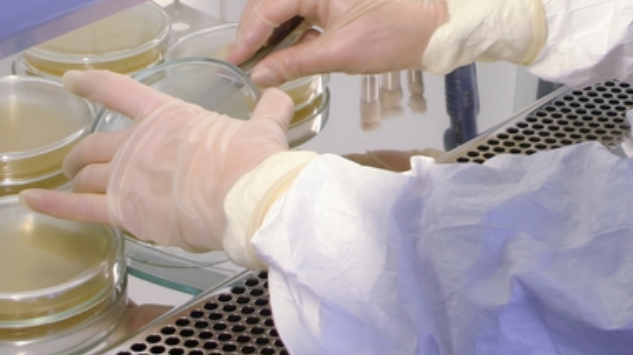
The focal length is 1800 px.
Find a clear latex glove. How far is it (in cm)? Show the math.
Location: (164, 164)
Edge pixels: (20, 197), (284, 144)
Size in pixels = sqrt((284 - 20)^2 + (197 - 144)^2) = 269 px
Actual size ≈ 12.7 cm
Distance from the camera = focal length * actual size / size in pixels = 1800 * 12.7 / 269 = 85.0 cm
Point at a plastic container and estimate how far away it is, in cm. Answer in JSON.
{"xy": [39, 284], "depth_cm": 81.3}
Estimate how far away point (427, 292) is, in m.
0.80
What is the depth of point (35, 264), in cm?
82.4
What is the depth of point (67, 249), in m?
0.84
